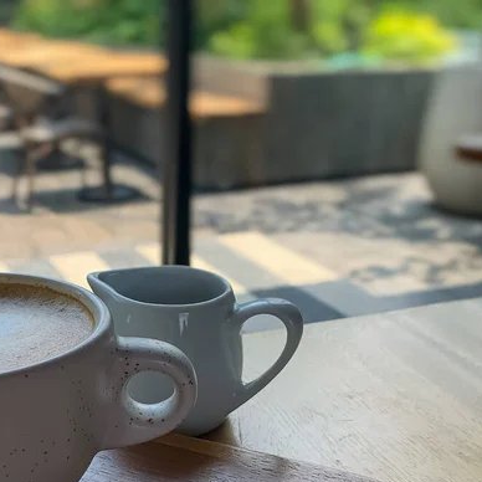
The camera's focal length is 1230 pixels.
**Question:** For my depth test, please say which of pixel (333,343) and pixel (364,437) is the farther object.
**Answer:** pixel (333,343)

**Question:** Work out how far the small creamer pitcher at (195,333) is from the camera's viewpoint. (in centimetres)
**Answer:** 46.8 cm

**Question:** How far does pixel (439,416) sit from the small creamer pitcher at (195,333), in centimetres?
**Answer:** 12.3 cm

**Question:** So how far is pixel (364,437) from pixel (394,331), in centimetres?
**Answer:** 13.0 cm

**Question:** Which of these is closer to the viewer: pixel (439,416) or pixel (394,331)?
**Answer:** pixel (439,416)

